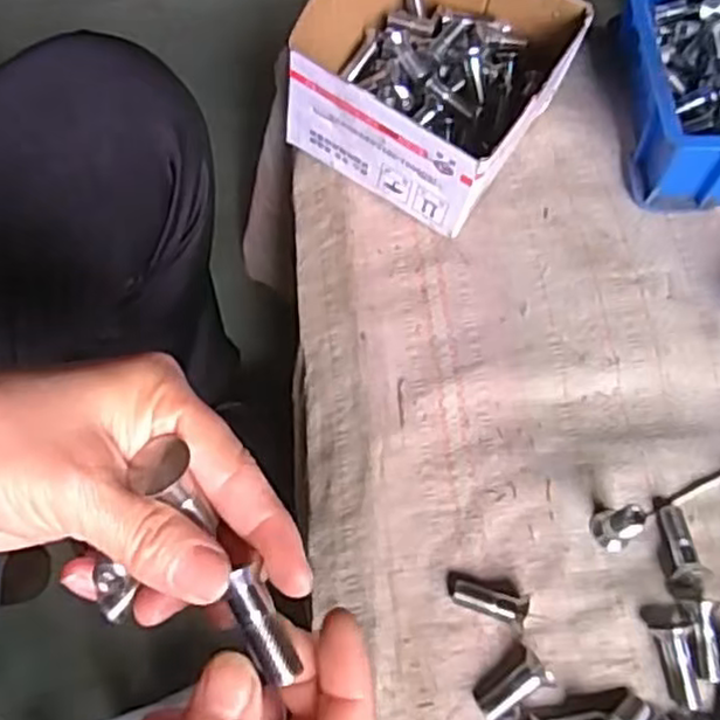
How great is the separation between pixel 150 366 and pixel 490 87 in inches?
13.10

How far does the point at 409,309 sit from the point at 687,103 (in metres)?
0.222

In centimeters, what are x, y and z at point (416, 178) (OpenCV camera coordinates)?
(3.2, -10.8, 45.6)

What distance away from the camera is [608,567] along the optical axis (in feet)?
1.394

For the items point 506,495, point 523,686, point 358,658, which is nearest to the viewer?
point 358,658

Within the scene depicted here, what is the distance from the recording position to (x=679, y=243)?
1.641ft

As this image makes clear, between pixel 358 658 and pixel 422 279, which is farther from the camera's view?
pixel 422 279

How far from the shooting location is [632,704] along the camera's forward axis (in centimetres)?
39.7

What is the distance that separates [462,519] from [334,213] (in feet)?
0.642

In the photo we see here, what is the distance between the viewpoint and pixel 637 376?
0.468m

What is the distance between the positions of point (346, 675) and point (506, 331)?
0.260 m

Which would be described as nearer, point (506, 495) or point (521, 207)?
point (506, 495)

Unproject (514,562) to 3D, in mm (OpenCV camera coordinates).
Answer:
(76, 96, 422)

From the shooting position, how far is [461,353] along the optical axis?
1.511ft

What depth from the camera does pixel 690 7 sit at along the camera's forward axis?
0.523 m

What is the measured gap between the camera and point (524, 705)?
392 mm

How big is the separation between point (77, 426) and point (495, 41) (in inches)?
15.21

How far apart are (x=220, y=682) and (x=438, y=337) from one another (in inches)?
10.51

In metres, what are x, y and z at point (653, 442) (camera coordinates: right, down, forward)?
(0.158, 0.040, 0.454)

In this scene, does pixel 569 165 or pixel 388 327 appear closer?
pixel 388 327

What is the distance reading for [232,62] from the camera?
3.144 ft

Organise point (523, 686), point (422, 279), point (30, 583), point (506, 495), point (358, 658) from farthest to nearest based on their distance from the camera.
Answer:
point (30, 583) → point (422, 279) → point (506, 495) → point (523, 686) → point (358, 658)

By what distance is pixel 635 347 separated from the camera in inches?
18.62
